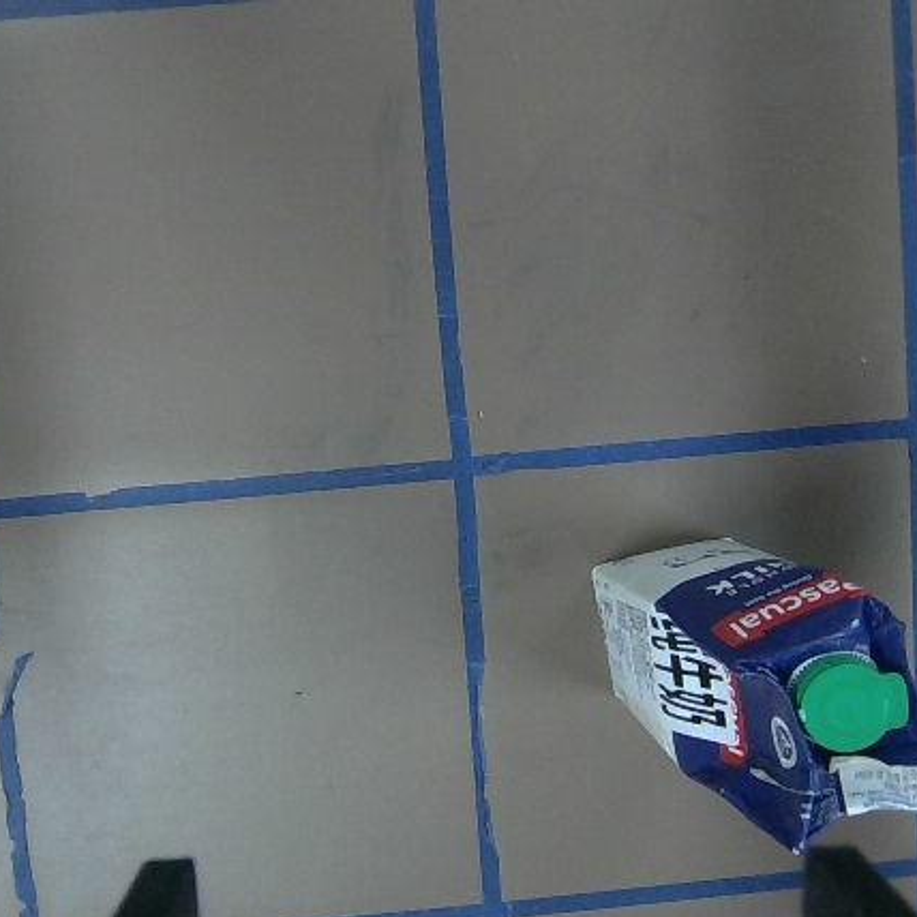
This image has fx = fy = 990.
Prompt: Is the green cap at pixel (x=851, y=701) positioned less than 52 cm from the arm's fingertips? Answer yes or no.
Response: yes

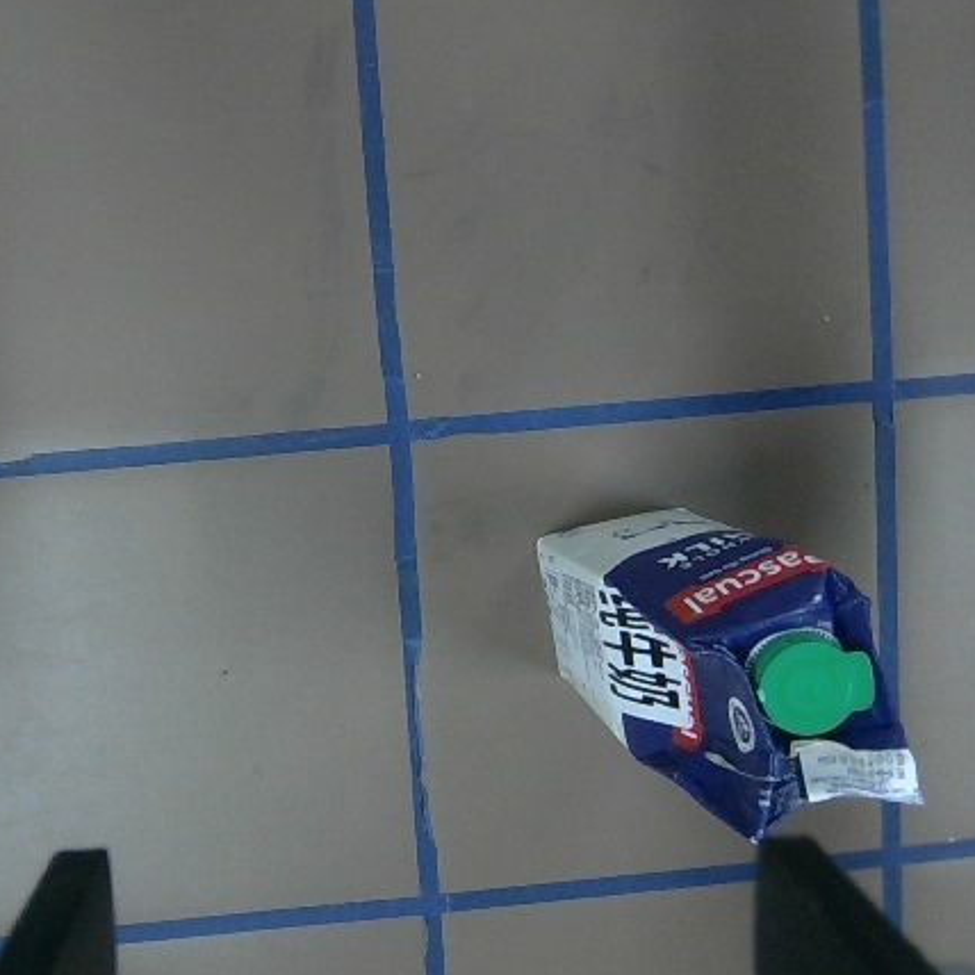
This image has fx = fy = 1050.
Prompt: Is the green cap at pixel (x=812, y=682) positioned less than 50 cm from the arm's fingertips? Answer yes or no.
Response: yes

